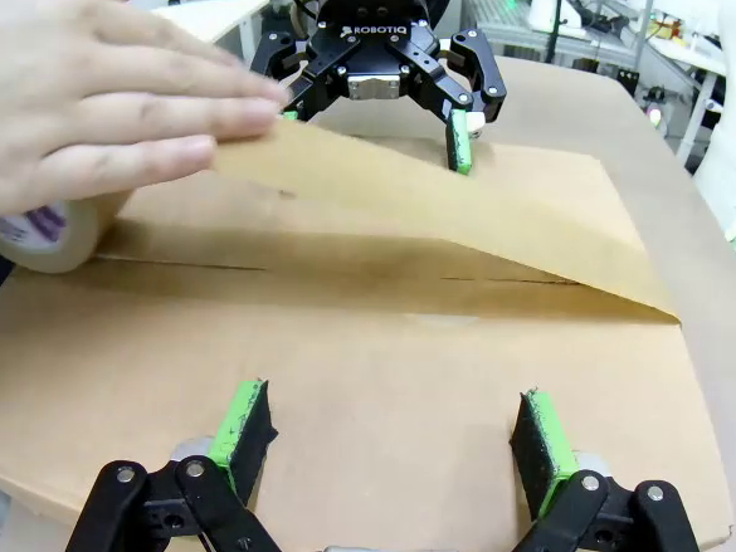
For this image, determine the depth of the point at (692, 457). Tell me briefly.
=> Estimated at 133 mm.
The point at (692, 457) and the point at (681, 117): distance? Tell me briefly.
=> About 2449 mm, straight-line.
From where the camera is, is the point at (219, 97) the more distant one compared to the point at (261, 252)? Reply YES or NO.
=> NO
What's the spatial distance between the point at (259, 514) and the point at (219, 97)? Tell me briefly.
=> roughly 147 mm
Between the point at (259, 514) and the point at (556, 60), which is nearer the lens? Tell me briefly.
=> Going with the point at (259, 514).
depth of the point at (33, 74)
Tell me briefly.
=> Roughly 101 mm from the viewpoint.
